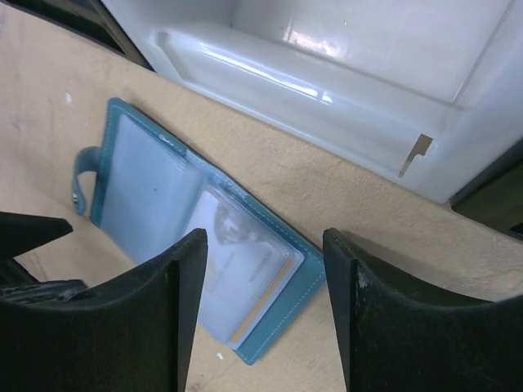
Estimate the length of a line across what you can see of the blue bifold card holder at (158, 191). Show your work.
Physical size ≈ 16.9 cm
Edge pixels: (88, 148), (295, 317)
Size in pixels = √((295 − 88)² + (317 − 148)²) = 267 px
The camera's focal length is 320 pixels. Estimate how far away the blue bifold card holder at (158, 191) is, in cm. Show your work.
Distance = focal length × physical size ÷ size in pixels = 320 × 16.9 ÷ 267 = 20.3 cm
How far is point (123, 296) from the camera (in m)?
0.073
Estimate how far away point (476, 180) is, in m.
0.080
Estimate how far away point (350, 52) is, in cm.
12.5
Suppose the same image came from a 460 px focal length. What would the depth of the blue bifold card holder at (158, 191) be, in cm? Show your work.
Distance = focal length × physical size ÷ size in pixels = 460 × 16.9 ÷ 267 = 29.1 cm
